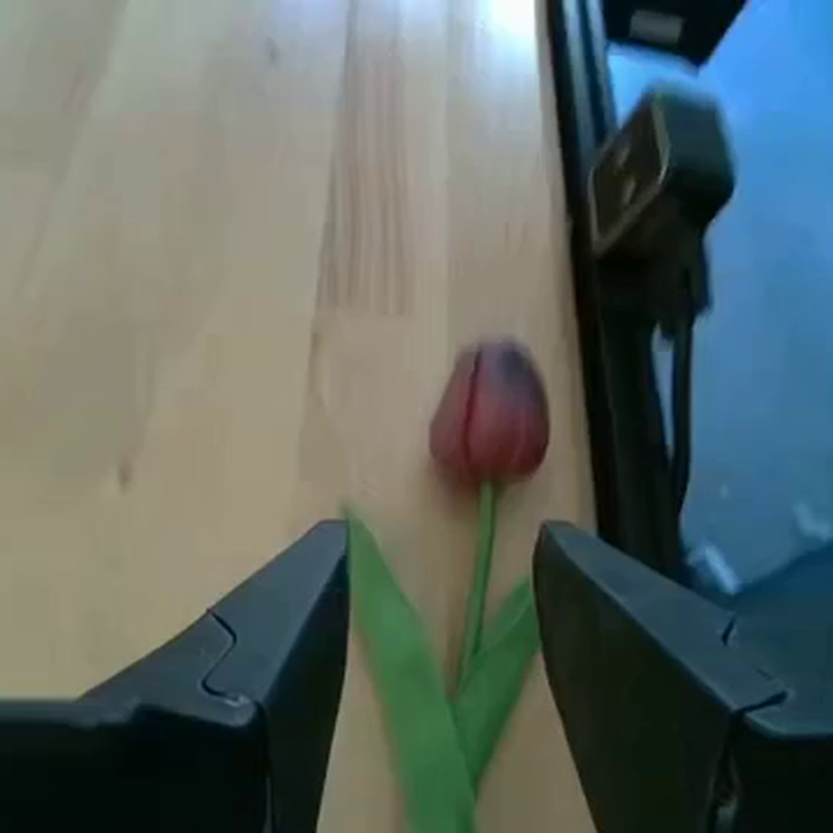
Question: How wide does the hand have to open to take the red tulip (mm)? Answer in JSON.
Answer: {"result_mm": 35}

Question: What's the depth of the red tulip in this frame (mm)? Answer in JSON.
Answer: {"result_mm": 224}

